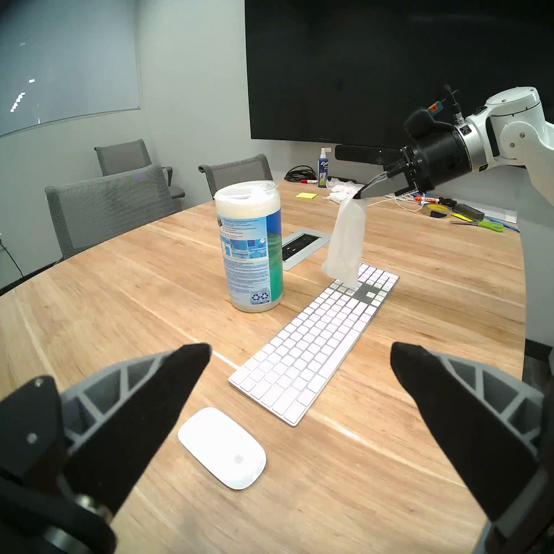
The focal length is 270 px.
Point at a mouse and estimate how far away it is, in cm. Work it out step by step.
Location: (223, 449)
Opposite edges: (205, 467), (242, 428)
Apparent span = √((242 − 205)² + (467 − 428)²) = 54 px
Real span ≈ 5.7 cm
Distance = focal length × real span ÷ apparent span = 270 × 5.7 ÷ 54 = 28.5 cm
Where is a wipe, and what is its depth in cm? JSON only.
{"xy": [346, 240], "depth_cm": 46.2}
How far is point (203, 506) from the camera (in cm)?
23.8
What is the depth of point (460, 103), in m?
0.969
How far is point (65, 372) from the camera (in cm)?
36.6
